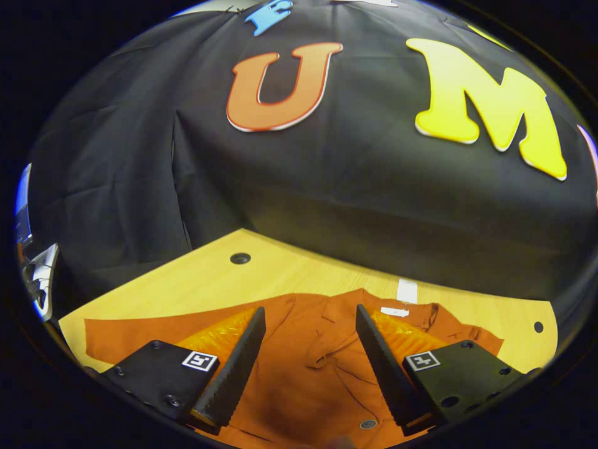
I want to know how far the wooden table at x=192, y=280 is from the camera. 37.7 cm
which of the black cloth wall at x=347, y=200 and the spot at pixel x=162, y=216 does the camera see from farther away The spot at pixel x=162, y=216
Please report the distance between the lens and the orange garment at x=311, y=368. 20.7 cm
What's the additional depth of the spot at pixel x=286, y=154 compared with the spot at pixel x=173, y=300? 11.0 cm
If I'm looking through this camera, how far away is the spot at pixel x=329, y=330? 27.8 cm
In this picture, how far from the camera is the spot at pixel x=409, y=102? 26.0 cm
